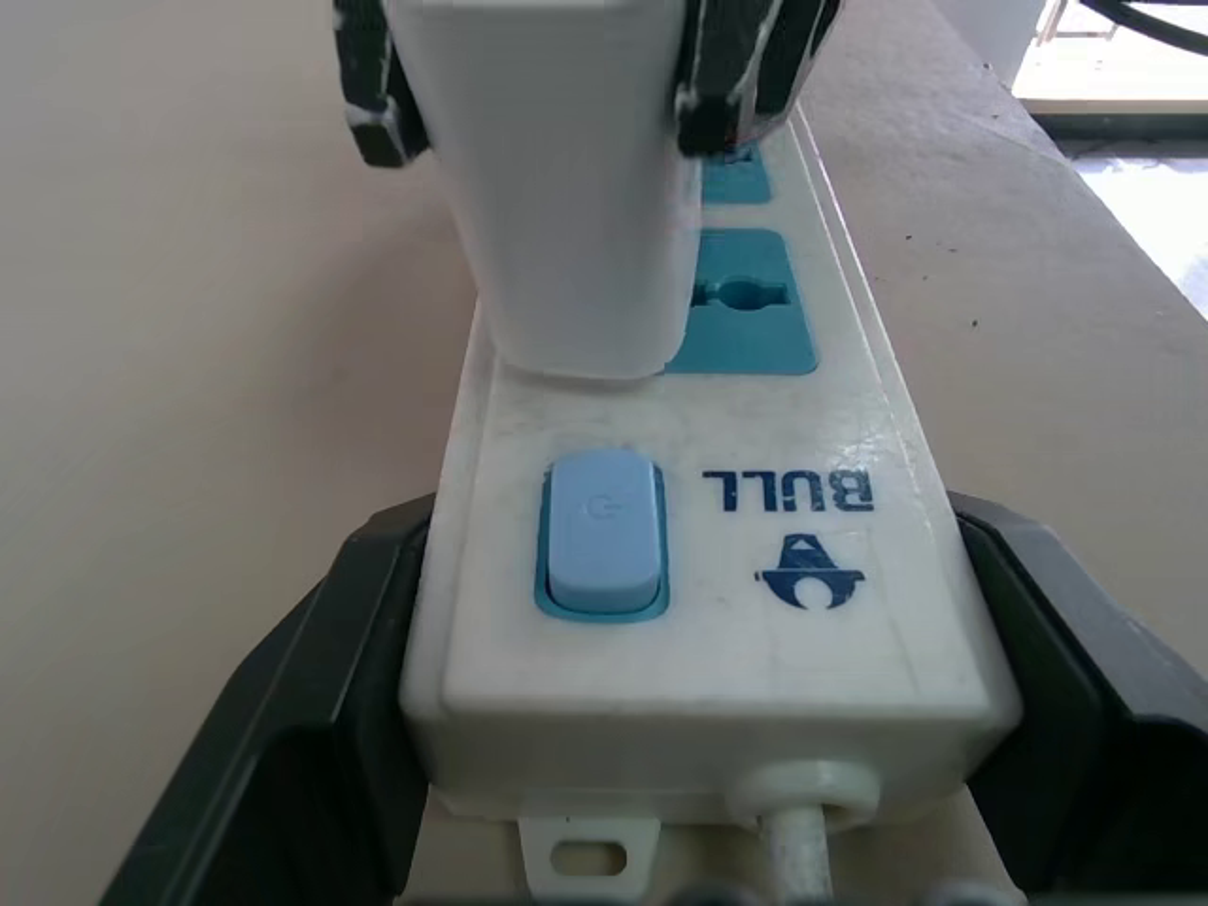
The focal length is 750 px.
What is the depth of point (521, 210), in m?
0.069
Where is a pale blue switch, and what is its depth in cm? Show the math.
Location: (606, 536)
Opposite edges: (550, 532), (659, 532)
Apparent span = 659 - 550 = 109 px
True span: about 1.1 cm
Depth = focal length * true span / apparent span = 750 * 1.1 / 109 = 7.6 cm
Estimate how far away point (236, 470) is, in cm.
12.5
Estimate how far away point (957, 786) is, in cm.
7.8
